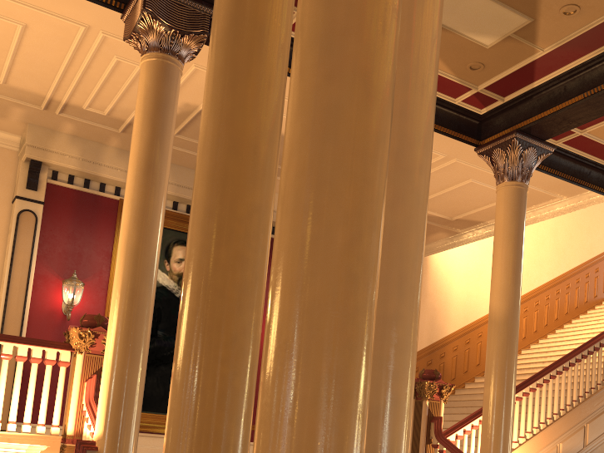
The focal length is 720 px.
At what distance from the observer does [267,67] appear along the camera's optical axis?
3221 millimetres

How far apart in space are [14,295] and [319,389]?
8.98 metres

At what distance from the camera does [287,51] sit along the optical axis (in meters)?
3.36

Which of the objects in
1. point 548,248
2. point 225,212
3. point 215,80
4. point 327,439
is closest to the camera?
point 327,439

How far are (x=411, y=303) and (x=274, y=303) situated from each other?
1265 millimetres

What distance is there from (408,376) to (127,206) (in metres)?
3.67

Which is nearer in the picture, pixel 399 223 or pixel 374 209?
pixel 374 209

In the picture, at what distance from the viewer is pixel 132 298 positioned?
235 inches

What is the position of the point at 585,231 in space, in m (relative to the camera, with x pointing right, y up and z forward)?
(6.55, -0.12, 16.92)

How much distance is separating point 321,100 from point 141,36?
4.71 m

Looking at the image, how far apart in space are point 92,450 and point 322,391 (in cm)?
414

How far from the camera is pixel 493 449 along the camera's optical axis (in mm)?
7609

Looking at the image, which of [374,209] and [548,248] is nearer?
[374,209]

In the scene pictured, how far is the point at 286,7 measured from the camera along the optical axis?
11.0 feet

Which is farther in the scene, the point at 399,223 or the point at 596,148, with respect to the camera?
the point at 596,148

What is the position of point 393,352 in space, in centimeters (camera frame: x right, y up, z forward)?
(42, -56, 324)

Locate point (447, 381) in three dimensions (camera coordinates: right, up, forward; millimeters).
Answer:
(2911, -3018, 13962)

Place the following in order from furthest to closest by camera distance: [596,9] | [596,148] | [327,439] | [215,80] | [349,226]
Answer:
1. [596,148]
2. [596,9]
3. [215,80]
4. [349,226]
5. [327,439]

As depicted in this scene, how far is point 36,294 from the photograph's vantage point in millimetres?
10337

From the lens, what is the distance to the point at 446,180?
11.1 m

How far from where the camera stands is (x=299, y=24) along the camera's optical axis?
253cm

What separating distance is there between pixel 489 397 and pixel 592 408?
3442 millimetres

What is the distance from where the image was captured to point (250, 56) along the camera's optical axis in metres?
3.20
